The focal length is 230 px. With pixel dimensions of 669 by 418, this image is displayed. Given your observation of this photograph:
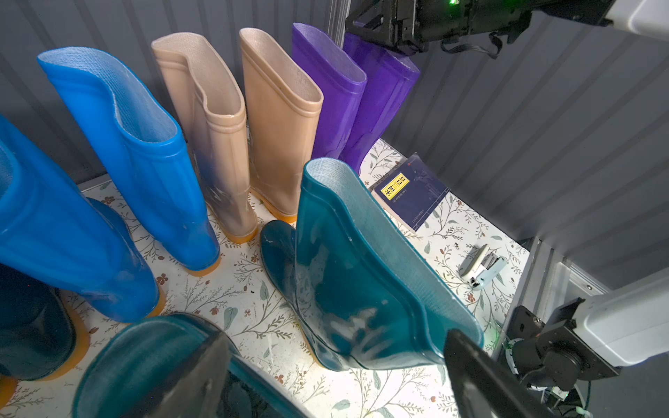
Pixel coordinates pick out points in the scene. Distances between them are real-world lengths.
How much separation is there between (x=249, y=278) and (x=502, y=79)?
612mm

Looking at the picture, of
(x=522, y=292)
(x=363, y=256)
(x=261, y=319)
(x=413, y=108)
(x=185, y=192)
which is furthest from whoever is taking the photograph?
(x=413, y=108)

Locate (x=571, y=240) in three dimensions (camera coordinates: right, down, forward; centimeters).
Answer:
(54.4, 6.9, 53.6)

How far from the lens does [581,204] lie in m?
0.491

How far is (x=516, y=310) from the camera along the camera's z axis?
45.5 centimetres

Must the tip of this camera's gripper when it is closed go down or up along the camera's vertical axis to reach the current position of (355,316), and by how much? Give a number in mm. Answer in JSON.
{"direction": "down", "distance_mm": 37}

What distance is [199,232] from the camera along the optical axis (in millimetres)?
303

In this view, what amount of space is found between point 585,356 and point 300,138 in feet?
1.434

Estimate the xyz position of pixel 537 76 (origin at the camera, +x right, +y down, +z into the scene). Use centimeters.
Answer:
(38.4, -23.3, 44.2)

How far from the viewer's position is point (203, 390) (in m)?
0.079

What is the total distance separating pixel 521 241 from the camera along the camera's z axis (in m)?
0.611

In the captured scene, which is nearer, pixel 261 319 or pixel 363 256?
pixel 363 256

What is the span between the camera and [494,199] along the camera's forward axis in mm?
609

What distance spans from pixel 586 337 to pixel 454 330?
0.342m

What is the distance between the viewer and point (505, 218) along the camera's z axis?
24.20 inches

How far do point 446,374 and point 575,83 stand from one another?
52.0cm

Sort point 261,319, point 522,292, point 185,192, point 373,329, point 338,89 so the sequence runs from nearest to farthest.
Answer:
point 373,329, point 185,192, point 338,89, point 261,319, point 522,292

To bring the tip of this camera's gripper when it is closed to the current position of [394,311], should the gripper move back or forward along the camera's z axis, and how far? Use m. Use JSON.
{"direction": "forward", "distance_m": 0.068}

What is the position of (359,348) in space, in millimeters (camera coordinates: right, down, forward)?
(23, 123, 219)

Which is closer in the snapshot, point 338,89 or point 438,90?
point 338,89

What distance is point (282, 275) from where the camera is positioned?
1.200ft

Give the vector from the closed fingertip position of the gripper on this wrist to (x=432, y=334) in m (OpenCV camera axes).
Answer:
(0.060, 0.022, 0.048)

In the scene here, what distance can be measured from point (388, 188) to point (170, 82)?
1.438ft

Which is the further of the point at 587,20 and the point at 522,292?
the point at 522,292

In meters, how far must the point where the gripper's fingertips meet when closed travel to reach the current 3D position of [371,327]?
0.108

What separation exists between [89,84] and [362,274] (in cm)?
29.2

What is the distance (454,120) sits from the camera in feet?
1.909
